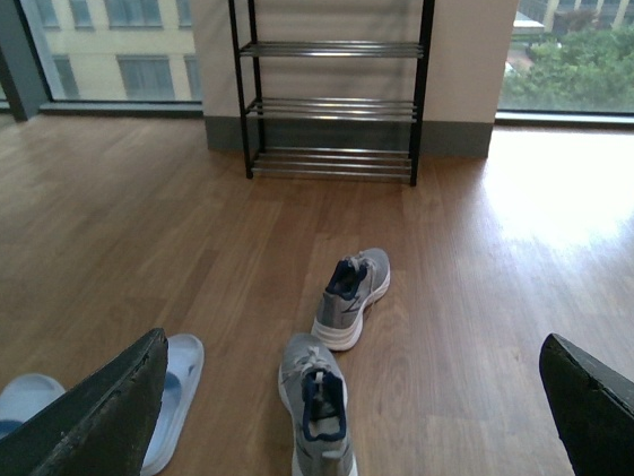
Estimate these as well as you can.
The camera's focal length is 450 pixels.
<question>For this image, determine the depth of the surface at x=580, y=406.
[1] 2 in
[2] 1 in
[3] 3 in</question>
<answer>3</answer>
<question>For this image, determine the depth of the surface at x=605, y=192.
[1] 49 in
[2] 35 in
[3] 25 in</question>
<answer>1</answer>
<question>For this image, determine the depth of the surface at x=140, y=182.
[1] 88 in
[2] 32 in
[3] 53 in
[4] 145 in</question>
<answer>3</answer>
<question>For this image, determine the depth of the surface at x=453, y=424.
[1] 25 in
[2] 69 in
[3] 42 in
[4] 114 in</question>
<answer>1</answer>
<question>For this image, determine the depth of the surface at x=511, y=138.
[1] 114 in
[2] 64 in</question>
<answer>2</answer>
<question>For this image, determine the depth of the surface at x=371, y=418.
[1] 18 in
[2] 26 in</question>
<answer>2</answer>
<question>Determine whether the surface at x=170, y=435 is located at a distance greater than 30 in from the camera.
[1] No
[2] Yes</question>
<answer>1</answer>
